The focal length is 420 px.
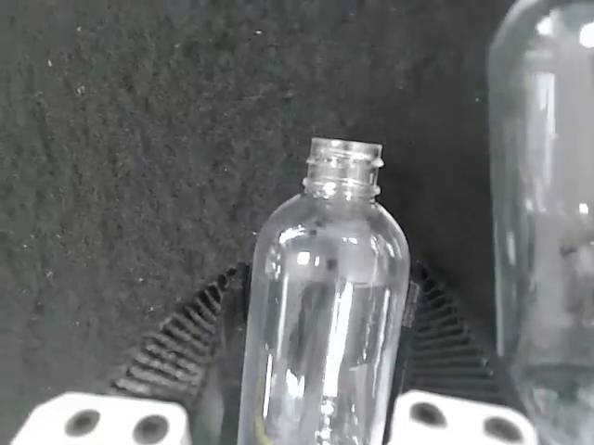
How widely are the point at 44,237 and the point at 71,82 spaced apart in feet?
0.197

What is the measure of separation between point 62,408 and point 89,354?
0.102 meters

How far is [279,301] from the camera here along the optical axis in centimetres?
11.4

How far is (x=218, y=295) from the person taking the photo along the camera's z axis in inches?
4.39

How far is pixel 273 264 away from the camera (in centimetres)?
11.4

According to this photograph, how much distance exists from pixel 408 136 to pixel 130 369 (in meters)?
0.092

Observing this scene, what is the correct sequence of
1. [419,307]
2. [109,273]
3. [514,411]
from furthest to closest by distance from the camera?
[109,273], [419,307], [514,411]

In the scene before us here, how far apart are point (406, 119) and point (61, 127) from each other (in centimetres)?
11.4

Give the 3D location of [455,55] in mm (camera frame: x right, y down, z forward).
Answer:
(43, -42, 111)

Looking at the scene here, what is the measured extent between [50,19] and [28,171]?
5.4 cm

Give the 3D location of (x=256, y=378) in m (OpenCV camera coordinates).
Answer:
(-0.010, 0.046, 0.119)

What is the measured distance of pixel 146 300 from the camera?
15.4 centimetres

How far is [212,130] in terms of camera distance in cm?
13.0

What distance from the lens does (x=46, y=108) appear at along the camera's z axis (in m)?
0.145

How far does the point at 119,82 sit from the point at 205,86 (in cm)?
3.0

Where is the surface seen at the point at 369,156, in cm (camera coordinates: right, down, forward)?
(2.0, -1.5, 10.8)

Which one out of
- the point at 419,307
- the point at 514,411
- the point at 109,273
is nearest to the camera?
the point at 514,411

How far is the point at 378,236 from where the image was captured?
112mm

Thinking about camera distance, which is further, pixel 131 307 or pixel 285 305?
pixel 131 307

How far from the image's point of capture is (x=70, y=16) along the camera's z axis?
13.2 cm

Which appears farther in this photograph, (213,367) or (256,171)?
(256,171)

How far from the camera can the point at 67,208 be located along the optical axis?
15.4cm
